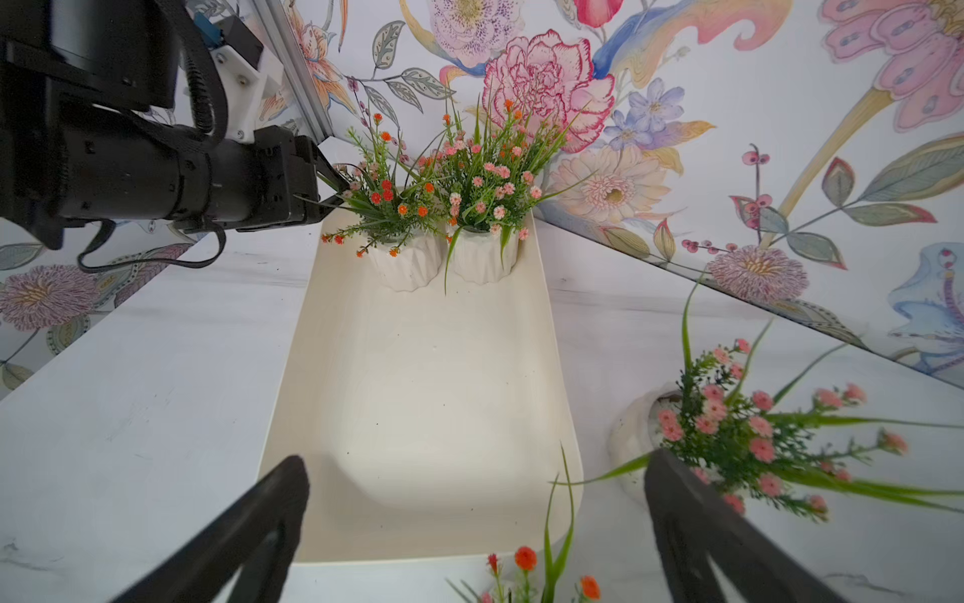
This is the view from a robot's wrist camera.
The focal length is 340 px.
How far am I from the white ribbed pot at column 406, row 271, measured at the fingertips? -> 32.9 centimetres
